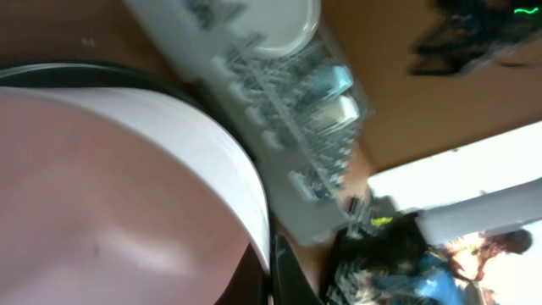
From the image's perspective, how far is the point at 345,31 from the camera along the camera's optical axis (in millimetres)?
913

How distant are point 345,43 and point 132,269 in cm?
95.8

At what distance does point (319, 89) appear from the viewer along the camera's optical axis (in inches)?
26.68

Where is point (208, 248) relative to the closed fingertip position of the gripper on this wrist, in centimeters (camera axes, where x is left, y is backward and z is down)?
(2.9, -3.4, 1.1)

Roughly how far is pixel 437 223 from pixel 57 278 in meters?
0.488

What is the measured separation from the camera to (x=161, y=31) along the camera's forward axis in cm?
36.9

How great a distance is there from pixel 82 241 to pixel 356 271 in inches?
18.75

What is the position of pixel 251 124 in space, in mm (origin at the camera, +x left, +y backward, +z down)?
(29, -386, -41)

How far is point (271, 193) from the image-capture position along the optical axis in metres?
0.425

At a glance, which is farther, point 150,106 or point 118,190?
point 118,190

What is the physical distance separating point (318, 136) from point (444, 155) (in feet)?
1.842

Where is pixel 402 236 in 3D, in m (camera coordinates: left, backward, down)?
(-0.220, -0.460, 0.141)

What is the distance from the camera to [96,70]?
0.875 feet

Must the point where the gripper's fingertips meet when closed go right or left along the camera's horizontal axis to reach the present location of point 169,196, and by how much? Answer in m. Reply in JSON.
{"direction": "left", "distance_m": 0.045}

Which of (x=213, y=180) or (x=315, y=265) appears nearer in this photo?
(x=213, y=180)

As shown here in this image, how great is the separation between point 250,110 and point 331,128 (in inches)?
10.68

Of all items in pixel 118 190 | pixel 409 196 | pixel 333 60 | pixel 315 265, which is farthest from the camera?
pixel 409 196

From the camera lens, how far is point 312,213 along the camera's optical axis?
0.416 metres

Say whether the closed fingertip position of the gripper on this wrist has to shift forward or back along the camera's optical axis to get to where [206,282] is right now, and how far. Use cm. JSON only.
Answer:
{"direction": "forward", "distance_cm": 3.4}

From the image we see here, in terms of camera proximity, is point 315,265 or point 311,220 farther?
point 315,265

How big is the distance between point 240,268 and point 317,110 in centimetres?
57.1

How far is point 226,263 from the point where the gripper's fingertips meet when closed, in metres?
0.040

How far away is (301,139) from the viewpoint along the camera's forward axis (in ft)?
1.236

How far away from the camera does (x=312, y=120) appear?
61.7cm

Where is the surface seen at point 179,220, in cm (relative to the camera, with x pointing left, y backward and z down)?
(4.3, -12.8, 3.1)

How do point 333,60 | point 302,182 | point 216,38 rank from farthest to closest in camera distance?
1. point 333,60
2. point 302,182
3. point 216,38

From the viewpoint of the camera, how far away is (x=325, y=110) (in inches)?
23.76
